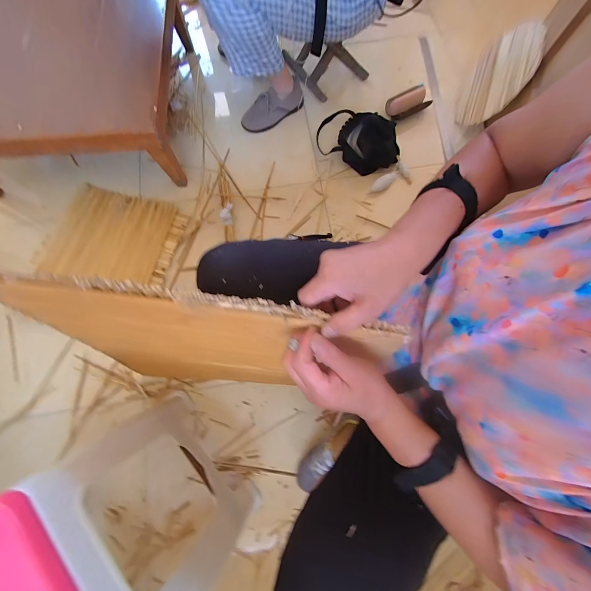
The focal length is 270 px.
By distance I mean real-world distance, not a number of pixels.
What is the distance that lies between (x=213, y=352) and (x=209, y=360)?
24 millimetres

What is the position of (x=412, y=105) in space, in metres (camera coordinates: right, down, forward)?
(0.395, -0.639, 0.923)

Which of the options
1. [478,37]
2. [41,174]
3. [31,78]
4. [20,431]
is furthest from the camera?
[478,37]

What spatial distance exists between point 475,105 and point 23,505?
49.60 inches

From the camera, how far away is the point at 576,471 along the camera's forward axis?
0.587 ft

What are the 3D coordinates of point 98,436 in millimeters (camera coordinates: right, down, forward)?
(-492, 352, 685)

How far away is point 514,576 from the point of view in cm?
23.7

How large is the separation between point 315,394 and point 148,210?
2.658 feet

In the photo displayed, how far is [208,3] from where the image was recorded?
0.613 metres

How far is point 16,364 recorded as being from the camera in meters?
0.729

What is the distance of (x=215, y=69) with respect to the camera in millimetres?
1017

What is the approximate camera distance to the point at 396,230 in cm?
27.2

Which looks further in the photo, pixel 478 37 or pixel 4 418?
pixel 478 37

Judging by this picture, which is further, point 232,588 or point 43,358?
point 43,358

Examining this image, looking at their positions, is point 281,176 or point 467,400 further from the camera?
point 281,176

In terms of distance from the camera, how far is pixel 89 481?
0.644m

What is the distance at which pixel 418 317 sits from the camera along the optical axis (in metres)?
0.349

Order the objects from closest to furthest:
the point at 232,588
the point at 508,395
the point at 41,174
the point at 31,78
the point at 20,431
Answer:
1. the point at 508,395
2. the point at 232,588
3. the point at 20,431
4. the point at 31,78
5. the point at 41,174

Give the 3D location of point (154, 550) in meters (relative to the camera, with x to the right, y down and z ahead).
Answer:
(-0.324, 0.587, 0.631)

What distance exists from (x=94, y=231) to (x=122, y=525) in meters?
0.771

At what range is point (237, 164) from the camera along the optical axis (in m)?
0.902

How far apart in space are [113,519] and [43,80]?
1196 millimetres

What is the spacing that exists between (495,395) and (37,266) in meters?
1.040
